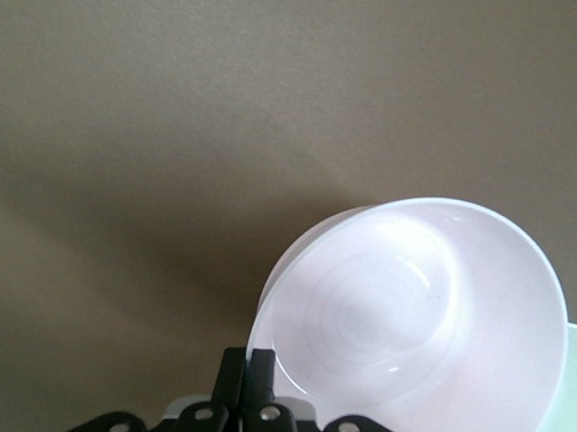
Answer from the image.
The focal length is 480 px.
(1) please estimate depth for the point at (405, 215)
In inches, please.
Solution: 8.2in.
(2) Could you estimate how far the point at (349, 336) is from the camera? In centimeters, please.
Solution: 21.7cm.
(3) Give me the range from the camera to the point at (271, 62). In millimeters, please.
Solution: 230mm.
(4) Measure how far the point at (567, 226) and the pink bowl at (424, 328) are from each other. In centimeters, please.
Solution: 11.3cm.
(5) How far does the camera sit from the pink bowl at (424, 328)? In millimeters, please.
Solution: 217mm.
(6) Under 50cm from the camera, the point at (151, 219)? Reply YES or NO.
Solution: YES.
